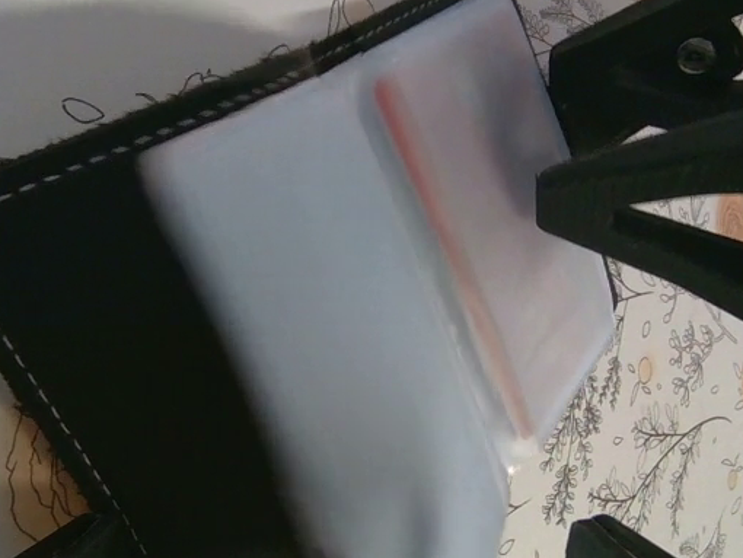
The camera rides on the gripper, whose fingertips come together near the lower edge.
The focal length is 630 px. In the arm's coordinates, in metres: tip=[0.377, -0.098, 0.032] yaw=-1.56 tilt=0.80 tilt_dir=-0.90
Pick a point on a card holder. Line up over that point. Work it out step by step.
Card holder: at (40, 244)
Going straight down, the gripper lands at: (294, 529)
Gap right in the picture: about -0.040 m
Gap up in the picture: about 0.045 m
Picture right, in the arm's axes = (cos(yaw), sin(yaw)) = (cos(-1.56), sin(-1.56)) = (0.011, -1.000)
Picture up, in the arm's axes = (-sin(yaw), cos(yaw)) = (1.000, 0.011)
Move = gap right * picture right + gap up * picture up = -0.040 * (0.011, -1.000) + 0.045 * (1.000, 0.011) = (0.045, 0.040) m
New position = tip + move = (0.377, -0.098) + (0.045, 0.040) = (0.422, -0.058) m
Length of the move = sqrt(0.045^2 + 0.040^2) = 0.060 m
Already lined up (within 0.02 m)? 0.060 >= 0.02, so no
